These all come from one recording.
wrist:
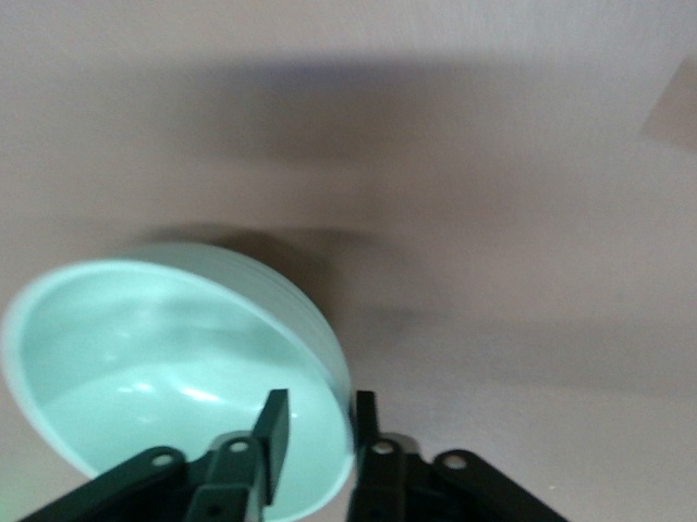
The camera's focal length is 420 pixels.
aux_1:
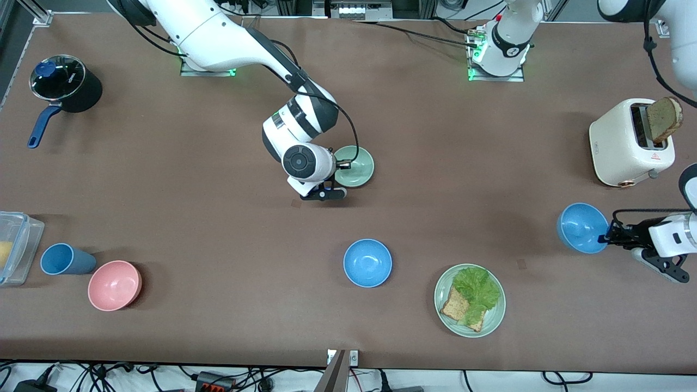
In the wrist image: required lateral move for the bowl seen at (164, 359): Left
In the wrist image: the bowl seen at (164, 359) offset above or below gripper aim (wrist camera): 0.3 in up
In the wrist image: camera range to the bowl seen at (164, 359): 8.0 in
